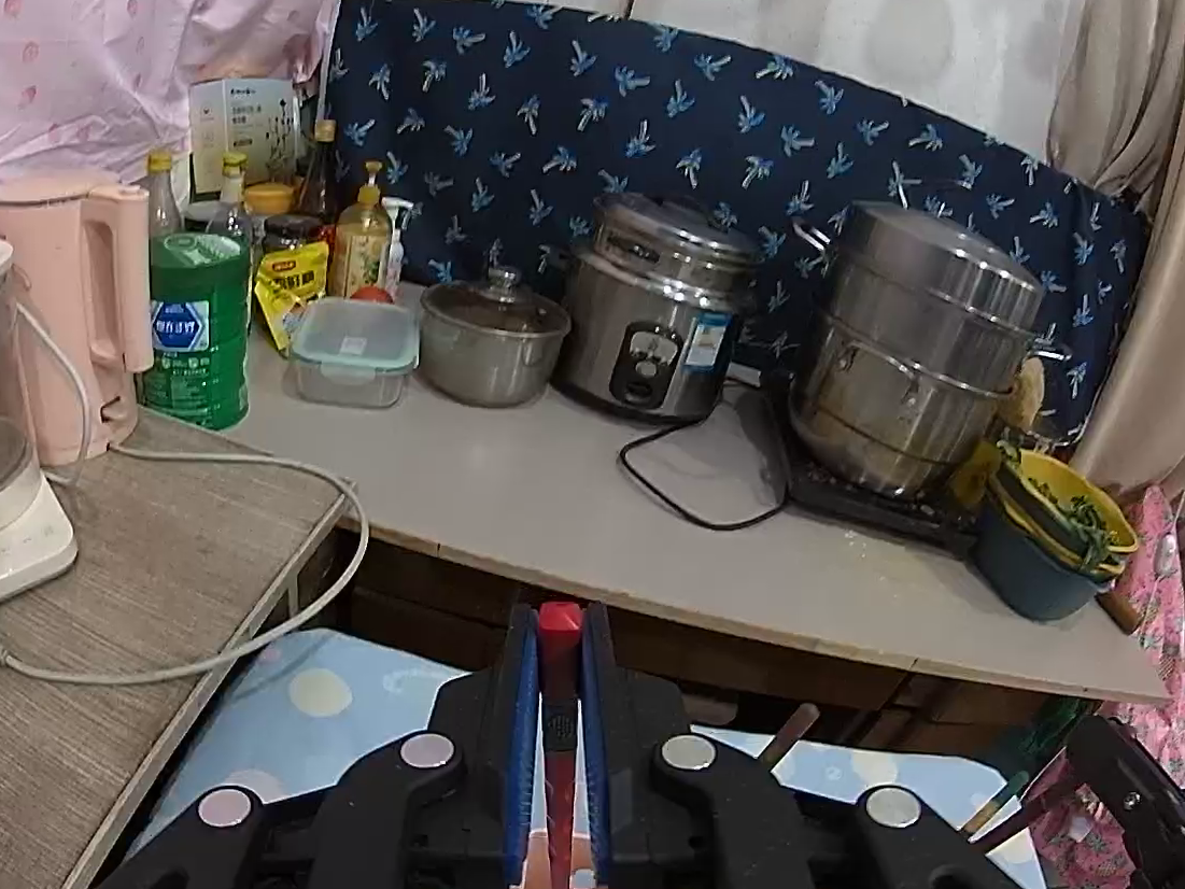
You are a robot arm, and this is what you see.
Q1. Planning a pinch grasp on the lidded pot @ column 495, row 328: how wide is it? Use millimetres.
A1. about 172 millimetres

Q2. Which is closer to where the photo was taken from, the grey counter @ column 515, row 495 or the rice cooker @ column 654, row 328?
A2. the grey counter

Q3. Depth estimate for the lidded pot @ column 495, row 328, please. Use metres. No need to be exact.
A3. about 0.74 metres

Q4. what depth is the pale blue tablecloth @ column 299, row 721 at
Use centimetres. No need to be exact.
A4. about 42 centimetres

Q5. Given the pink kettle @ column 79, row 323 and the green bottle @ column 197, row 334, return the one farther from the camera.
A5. the green bottle

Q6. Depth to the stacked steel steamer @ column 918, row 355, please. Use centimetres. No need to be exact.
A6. about 66 centimetres

